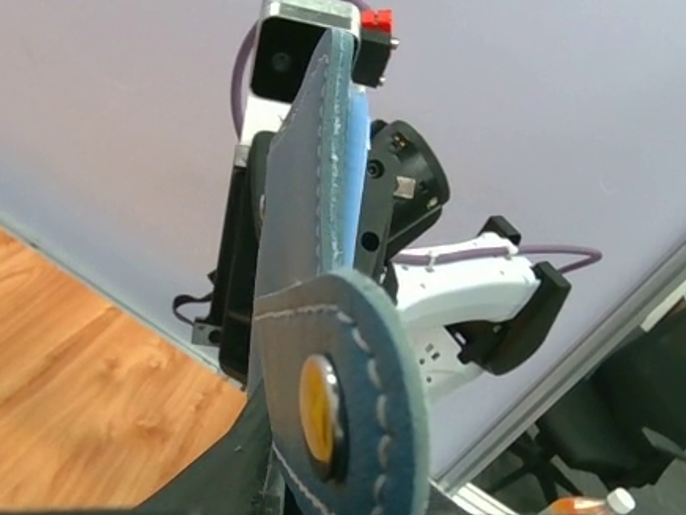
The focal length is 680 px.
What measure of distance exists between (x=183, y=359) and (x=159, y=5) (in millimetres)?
453

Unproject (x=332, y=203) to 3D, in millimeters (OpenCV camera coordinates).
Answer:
(-2, -8, 103)

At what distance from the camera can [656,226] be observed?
83.9 centimetres

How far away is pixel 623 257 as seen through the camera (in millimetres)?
860

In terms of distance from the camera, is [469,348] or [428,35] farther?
[428,35]

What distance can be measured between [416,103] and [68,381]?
52.7 centimetres

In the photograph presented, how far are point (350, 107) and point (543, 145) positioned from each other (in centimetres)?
76.0

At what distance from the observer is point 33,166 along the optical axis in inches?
37.58

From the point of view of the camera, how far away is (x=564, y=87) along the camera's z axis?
2.622 feet

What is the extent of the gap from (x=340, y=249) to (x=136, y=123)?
0.871 m

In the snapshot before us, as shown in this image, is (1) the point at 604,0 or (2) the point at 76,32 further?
(2) the point at 76,32

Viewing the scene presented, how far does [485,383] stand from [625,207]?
29.8 cm

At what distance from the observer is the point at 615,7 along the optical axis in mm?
762

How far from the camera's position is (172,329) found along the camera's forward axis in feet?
3.265

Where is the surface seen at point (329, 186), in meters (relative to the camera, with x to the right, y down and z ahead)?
(-0.002, -0.011, 0.103)

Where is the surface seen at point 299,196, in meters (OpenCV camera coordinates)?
(-0.007, -0.010, 0.113)

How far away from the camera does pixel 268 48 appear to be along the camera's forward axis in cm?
28.8

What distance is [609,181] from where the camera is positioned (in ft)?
2.723

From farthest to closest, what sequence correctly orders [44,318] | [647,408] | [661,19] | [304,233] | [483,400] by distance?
[647,408] → [483,400] → [44,318] → [661,19] → [304,233]

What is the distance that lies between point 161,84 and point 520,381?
623mm

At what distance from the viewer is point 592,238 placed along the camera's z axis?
33.78 inches

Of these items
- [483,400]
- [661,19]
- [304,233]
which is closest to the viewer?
[304,233]

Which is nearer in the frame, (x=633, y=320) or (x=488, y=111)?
(x=488, y=111)
